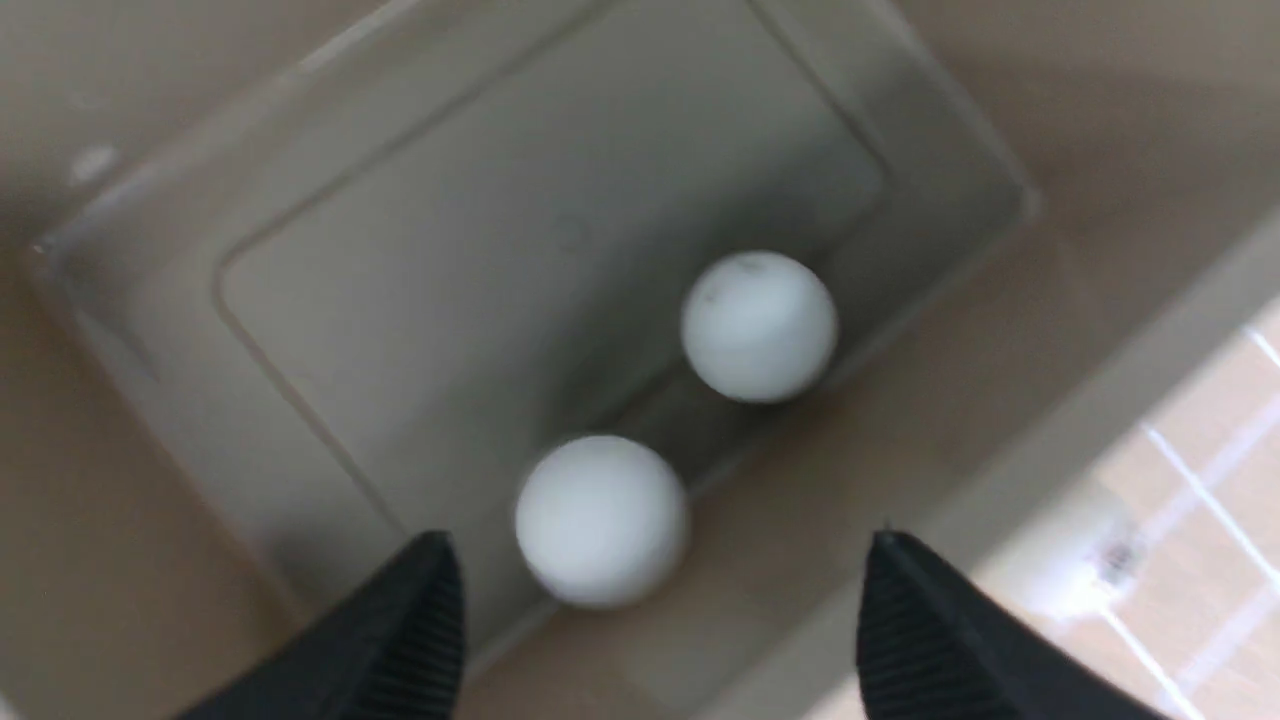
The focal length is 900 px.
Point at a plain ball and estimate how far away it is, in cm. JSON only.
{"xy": [602, 506], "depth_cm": 21.6}
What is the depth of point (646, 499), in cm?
22.0
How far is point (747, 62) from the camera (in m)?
0.272
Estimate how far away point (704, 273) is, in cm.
26.2
